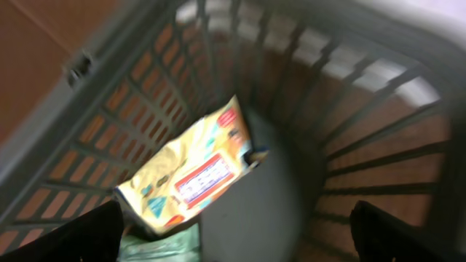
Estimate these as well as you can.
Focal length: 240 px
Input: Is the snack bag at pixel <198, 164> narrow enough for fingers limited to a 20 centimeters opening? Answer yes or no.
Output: Yes.
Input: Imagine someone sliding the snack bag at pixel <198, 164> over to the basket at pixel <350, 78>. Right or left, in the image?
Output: right
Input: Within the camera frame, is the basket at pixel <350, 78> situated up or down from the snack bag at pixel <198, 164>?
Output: up
